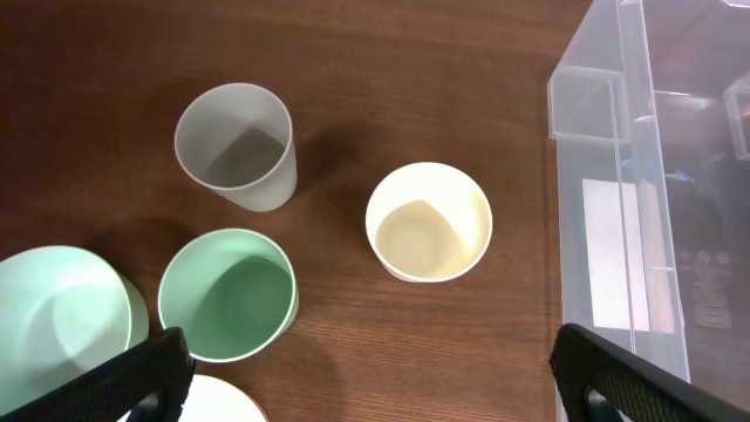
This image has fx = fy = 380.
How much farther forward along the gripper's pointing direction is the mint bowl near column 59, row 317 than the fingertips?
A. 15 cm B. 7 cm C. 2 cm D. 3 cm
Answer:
A
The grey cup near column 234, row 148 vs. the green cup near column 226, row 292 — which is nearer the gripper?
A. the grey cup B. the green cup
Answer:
B
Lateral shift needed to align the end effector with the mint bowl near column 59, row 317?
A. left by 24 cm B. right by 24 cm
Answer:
A
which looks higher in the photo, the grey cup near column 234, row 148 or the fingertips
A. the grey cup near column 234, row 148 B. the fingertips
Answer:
A
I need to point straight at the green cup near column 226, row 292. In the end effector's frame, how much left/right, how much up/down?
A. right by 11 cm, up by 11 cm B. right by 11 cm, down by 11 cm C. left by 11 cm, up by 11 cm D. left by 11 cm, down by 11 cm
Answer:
D
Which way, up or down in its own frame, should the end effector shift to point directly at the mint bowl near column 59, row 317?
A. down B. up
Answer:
A
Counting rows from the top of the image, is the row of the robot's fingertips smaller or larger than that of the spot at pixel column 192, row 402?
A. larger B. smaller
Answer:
B
